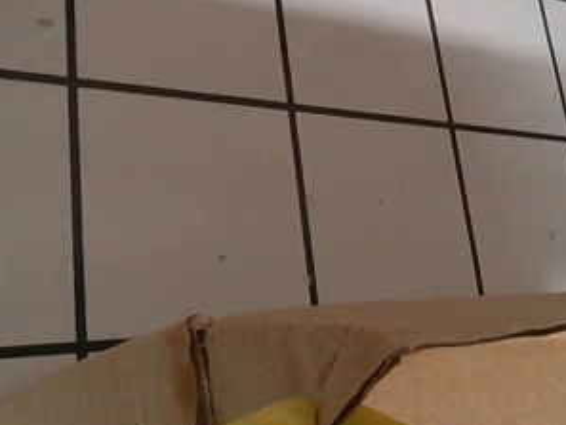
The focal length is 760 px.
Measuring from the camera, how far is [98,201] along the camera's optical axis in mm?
283

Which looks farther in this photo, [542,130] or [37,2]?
[542,130]

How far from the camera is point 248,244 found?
0.312 m

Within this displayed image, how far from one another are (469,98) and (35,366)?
0.263 metres

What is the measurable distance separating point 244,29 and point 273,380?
0.253 metres

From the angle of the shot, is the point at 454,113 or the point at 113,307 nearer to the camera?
the point at 113,307

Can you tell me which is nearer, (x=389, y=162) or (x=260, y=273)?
(x=260, y=273)

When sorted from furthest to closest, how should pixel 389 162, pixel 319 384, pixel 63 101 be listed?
pixel 389 162 > pixel 63 101 > pixel 319 384

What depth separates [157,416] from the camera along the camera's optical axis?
15.0 cm

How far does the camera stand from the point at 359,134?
1.175 feet

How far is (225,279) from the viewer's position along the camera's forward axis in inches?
11.90

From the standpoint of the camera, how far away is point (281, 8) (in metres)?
0.353

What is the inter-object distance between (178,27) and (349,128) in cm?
9.3

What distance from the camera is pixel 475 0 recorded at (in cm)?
43.1

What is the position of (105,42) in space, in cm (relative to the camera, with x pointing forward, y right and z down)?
(30.0, -7.1, -6.8)

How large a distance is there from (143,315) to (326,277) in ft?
0.279

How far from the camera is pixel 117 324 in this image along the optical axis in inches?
10.84

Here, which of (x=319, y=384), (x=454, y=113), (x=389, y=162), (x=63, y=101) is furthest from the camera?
(x=454, y=113)

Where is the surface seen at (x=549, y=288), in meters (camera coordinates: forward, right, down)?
(0.401, 0.142, 0.040)

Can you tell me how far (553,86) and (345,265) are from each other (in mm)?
205

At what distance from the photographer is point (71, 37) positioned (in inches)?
11.54

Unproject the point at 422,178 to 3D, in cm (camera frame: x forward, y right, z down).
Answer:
(37.3, 6.9, -1.7)

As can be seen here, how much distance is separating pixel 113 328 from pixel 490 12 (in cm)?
29.2
